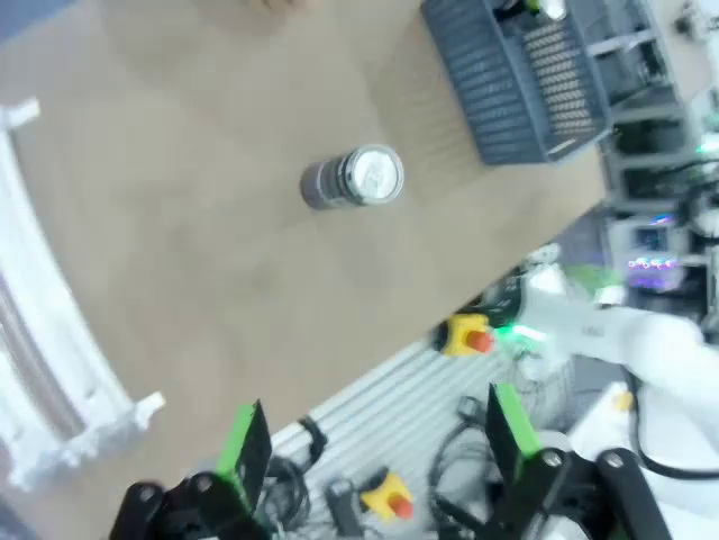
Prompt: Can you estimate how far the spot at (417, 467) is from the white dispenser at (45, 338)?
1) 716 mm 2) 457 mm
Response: 1) 716 mm

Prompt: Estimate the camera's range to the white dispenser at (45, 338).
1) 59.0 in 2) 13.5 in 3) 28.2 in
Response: 2) 13.5 in

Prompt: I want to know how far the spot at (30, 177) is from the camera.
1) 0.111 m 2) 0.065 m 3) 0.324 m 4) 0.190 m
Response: 3) 0.324 m

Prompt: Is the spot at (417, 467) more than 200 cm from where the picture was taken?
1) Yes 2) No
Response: 2) No

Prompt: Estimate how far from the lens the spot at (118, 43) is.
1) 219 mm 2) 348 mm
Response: 2) 348 mm

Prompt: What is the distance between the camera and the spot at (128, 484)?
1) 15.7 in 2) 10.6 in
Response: 1) 15.7 in

